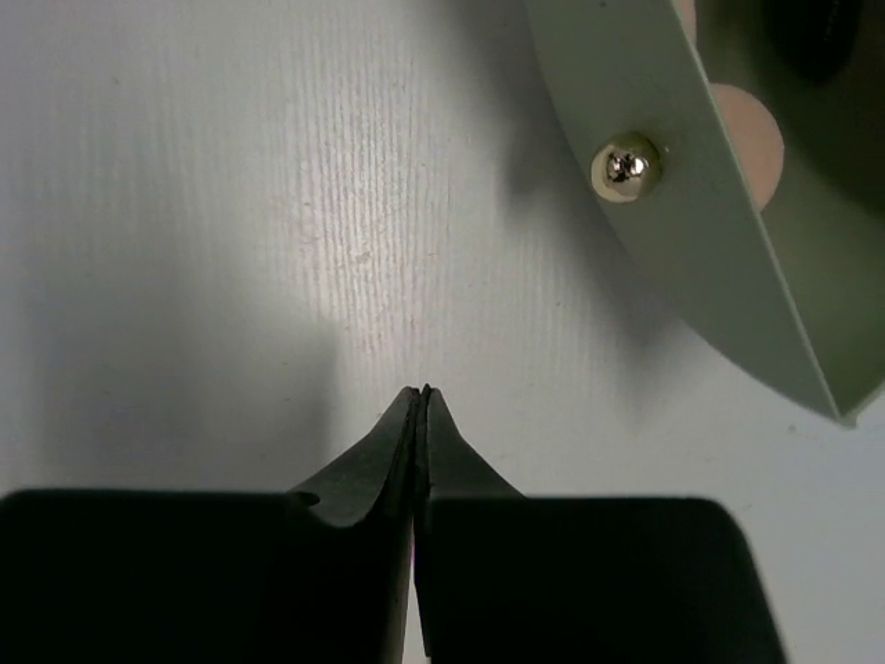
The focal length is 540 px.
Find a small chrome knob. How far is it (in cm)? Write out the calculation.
Location: (625, 166)
Endpoints: (602, 146), (647, 191)
Span in the image = √((647 - 602)² + (191 - 146)²) = 64 px
Real span ≈ 2.1 cm
Depth = focal length · real span / span in the image = 540 · 2.1 / 64 = 17.7 cm
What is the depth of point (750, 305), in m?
0.18
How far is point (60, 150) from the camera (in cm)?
17.4
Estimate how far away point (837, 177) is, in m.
0.24
